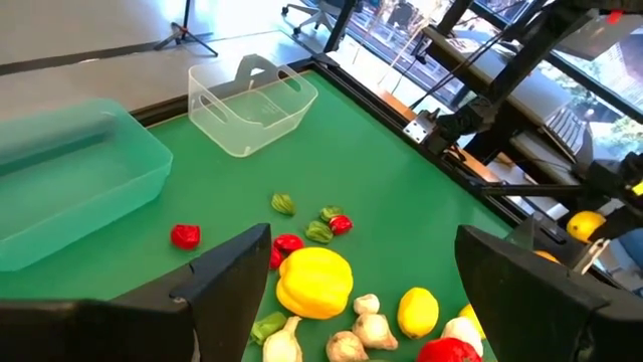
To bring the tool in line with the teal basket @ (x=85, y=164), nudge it left.
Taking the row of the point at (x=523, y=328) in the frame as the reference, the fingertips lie above it.
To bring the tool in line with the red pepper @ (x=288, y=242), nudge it left.
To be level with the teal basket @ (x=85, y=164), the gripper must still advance 28 centimeters.
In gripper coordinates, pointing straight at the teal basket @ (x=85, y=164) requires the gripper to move down.
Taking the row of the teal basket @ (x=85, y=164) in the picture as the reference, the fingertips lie below it.
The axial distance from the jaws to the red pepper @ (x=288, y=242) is 28 centimeters.
